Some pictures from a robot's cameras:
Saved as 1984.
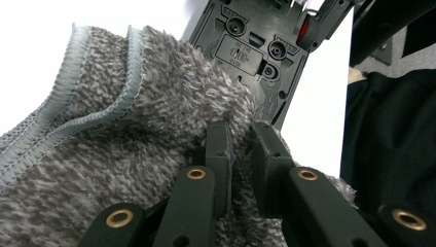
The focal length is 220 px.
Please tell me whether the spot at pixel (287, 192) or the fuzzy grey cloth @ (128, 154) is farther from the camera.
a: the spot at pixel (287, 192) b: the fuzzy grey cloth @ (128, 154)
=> b
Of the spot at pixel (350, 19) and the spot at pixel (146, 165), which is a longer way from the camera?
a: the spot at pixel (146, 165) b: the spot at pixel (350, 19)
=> b
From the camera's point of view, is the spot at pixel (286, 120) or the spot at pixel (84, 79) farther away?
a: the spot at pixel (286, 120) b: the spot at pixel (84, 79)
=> a
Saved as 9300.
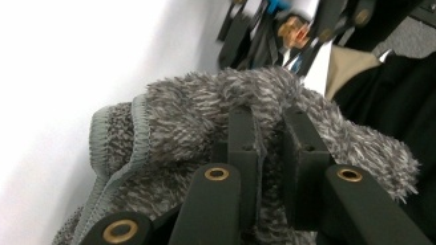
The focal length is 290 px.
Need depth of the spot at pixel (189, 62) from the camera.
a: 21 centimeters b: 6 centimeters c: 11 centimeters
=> a
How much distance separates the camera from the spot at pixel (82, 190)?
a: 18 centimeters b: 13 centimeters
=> a
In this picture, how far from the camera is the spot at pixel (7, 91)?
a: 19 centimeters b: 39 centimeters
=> a
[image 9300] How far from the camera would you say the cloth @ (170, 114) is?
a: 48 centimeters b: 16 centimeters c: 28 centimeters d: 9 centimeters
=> d
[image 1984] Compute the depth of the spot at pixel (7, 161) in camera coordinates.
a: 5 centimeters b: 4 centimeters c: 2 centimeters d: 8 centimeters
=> d
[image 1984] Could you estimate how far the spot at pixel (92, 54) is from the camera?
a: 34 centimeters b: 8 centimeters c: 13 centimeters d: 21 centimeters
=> b
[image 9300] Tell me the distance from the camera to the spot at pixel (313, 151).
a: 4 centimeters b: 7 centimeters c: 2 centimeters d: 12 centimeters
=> b
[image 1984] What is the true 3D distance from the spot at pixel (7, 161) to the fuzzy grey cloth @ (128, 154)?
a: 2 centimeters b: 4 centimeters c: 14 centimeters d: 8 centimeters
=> b
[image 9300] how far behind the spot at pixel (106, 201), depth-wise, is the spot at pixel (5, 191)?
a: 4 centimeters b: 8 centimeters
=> b
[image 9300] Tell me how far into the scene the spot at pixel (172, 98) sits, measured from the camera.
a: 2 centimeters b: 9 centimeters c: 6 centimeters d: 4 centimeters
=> b
